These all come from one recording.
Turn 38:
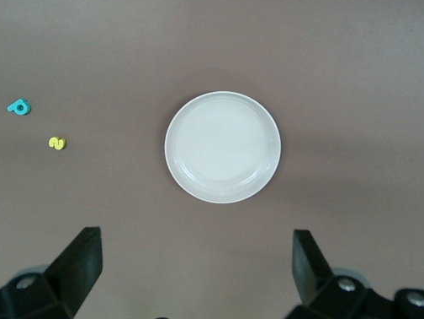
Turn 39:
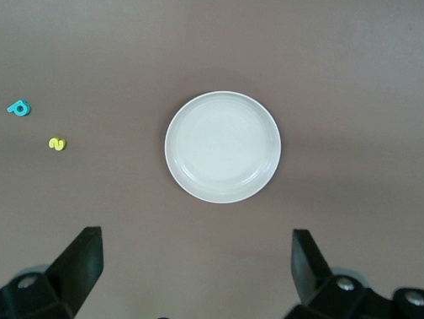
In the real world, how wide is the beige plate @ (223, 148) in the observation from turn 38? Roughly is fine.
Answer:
~8 inches
